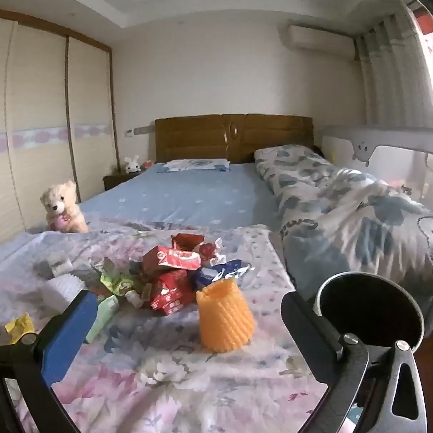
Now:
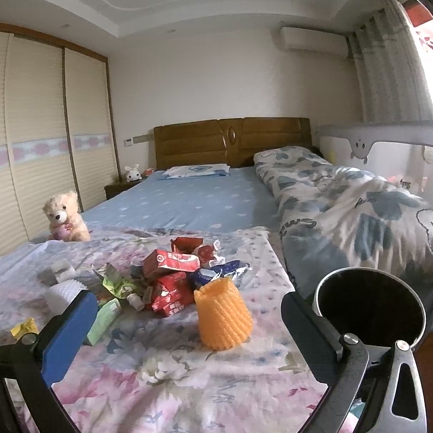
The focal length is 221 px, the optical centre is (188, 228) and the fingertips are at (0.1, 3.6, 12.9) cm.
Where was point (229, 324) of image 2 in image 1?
[231, 327]
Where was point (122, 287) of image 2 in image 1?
[121, 283]
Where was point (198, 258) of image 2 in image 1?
[199, 256]
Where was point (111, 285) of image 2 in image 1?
[109, 281]
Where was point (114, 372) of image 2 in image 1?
[112, 372]
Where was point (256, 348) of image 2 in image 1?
[257, 351]
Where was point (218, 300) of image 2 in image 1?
[222, 303]
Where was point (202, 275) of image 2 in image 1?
[203, 275]
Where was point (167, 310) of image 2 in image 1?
[167, 309]
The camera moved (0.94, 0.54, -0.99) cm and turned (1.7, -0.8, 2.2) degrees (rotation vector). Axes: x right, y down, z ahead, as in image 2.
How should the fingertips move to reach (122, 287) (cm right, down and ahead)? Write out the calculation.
Match in image 1: (121, 283)
Lens distortion: small
Without the rotation = (121, 283) rotated by (-1.7, 0.8, -2.2) degrees = (126, 292)
Shift in y = 292 - 287 = 5 px, too small to triangulate
Depth by eye ≈ 33.8 cm
Right of the camera ≈ -10.6 cm
Down from the camera ≈ 9.5 cm
From the fingertips = (right, down, depth) - fingertips = (-10.6, 9.5, 33.8) - (0.1, 3.6, 12.9) = (-10.7, 5.9, 20.9) cm
Would closing now pinch that exact spot? no
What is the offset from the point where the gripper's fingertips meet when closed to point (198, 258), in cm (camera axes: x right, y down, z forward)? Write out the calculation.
Match in image 1: (199, 256)
Lens distortion: small
Without the rotation = (199, 256) rotated by (-1.7, 0.8, -2.2) degrees = (203, 262)
Shift in x = 203 - 198 = 5 px, too small to triangulate
Depth by eye ≈ 38.9 cm
Right of the camera = (x - centre x) * depth / focal length = (198 - 188) * 38.9 / 221 = 1.8 cm
Down from the camera = (y - centre y) * depth / focal length = (258 - 228) * 38.9 / 221 = 5.3 cm
From the fingertips = (right, down, depth) - fingertips = (1.8, 5.3, 38.9) - (0.1, 3.6, 12.9) = (1.7, 1.7, 26.0) cm
Would closing now pinch that exact spot? no
